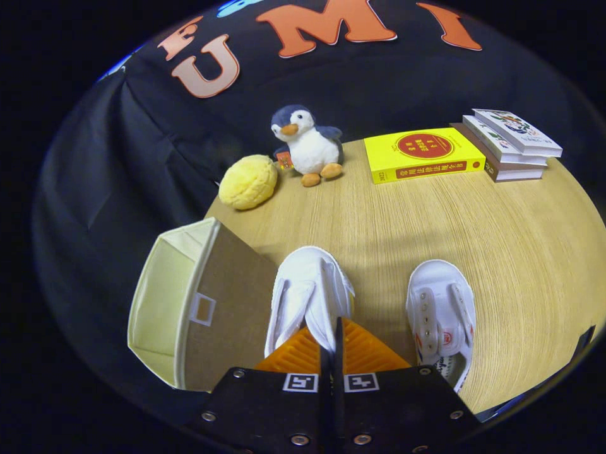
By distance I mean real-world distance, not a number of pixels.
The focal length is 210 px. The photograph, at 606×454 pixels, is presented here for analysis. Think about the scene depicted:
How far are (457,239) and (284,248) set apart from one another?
311mm

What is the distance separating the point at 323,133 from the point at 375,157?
13.2 centimetres

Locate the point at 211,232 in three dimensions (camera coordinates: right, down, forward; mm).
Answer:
(-113, 7, 239)

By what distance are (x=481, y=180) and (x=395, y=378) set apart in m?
0.44

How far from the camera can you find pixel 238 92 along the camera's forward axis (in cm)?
56.0

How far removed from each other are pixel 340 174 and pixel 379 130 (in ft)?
0.92

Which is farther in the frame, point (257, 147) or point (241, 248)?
point (257, 147)

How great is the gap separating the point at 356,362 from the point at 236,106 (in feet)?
2.79

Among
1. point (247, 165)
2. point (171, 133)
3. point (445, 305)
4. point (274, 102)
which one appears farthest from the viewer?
point (171, 133)

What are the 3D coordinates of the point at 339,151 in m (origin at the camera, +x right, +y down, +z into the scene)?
(0.081, -0.208, 0.456)

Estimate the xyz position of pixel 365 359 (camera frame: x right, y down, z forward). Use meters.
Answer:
(0.029, 0.078, 0.082)

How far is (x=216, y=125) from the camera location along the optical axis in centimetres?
71.9

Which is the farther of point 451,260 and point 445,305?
point 451,260

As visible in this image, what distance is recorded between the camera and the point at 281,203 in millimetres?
501

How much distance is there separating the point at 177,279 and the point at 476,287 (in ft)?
1.67

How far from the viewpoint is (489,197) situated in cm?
26.3

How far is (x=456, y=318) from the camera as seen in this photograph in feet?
0.48

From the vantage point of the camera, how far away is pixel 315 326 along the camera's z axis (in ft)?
0.39

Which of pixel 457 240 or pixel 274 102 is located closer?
pixel 457 240

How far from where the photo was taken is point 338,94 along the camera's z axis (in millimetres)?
500

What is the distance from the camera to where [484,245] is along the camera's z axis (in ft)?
0.73

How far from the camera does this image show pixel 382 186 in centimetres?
39.5

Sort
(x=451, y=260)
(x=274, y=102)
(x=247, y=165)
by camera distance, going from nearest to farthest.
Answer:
(x=451, y=260), (x=247, y=165), (x=274, y=102)
